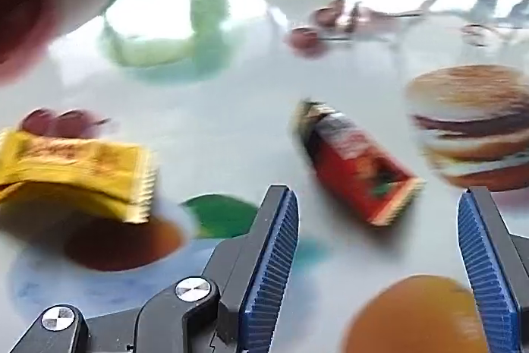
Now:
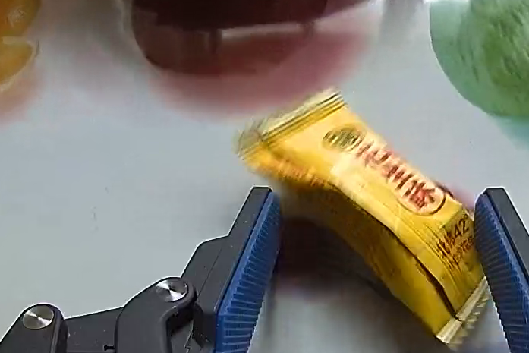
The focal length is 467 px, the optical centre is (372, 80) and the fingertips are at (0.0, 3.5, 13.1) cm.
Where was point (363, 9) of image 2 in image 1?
[66, 22]
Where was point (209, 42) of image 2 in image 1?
out of view
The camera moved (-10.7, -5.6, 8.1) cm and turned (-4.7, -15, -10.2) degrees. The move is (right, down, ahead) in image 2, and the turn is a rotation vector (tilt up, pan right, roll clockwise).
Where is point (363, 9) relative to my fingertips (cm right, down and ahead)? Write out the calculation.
Match in image 1: (66, 22)
Lens distortion: too large to triangulate
Depth: about 18.7 cm
Right of the camera = (x - centre x) * depth / focal length = (363 - 372) * 18.7 / 467 = -0.4 cm
Down from the camera = (y - centre y) * depth / focal length = (9 - 80) * 18.7 / 467 = -2.8 cm
Offset = (right, down, depth) - fingertips = (-0.4, -2.8, 18.7) - (0.0, 3.5, 13.1) = (-0.4, -6.3, 5.6) cm
Would the fingertips close on that exact spot? no
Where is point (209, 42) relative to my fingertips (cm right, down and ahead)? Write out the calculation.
Match in image 1: out of view, so can't triangulate
Depth: about 16.8 cm
Right of the camera: about -6.2 cm
Down from the camera: about -1.5 cm
Offset = (right, down, depth) - fingertips = (-6.2, -1.5, 16.8) - (0.0, 3.5, 13.1) = (-6.2, -5.0, 3.7) cm
Would the fingertips close on that exact spot? no
